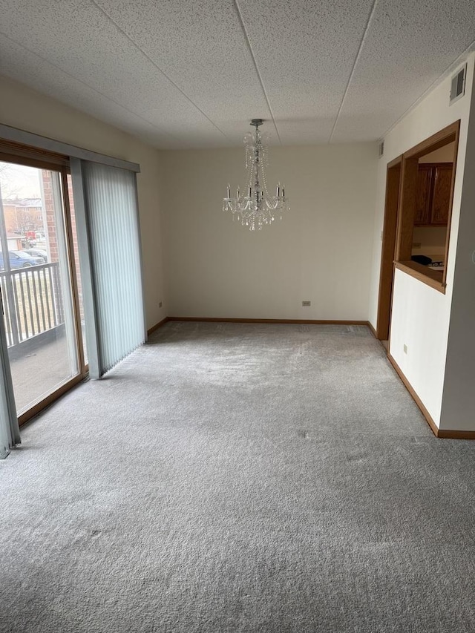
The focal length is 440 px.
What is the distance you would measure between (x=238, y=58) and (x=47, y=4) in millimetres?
1092

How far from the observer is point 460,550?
211 centimetres

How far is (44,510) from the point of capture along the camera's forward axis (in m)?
2.42

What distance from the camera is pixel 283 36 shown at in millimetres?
2279

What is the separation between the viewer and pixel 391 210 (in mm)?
5246

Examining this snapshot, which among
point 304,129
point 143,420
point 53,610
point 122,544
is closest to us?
point 53,610

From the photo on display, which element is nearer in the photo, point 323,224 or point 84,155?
point 84,155

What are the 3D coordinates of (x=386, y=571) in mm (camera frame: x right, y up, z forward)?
(673, -1155, 1990)

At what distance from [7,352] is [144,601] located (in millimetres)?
1898

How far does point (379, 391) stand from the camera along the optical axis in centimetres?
400

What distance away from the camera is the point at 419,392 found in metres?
3.68

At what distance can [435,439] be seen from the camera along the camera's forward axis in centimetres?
315

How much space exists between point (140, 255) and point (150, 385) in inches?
71.1

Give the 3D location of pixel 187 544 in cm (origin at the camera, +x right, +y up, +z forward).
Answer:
(-25, -112, 217)

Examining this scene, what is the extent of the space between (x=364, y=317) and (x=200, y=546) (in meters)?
4.79

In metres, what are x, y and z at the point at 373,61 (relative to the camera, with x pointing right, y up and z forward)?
(0.82, 1.54, 2.66)

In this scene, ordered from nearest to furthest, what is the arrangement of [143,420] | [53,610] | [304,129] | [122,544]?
1. [53,610]
2. [122,544]
3. [143,420]
4. [304,129]

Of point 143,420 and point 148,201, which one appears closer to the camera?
point 143,420

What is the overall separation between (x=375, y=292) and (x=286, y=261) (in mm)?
1335

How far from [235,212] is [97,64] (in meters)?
3.70

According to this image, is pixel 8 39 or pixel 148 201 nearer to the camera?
pixel 8 39

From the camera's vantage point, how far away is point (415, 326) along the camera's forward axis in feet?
12.6

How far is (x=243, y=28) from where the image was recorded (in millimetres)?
2180
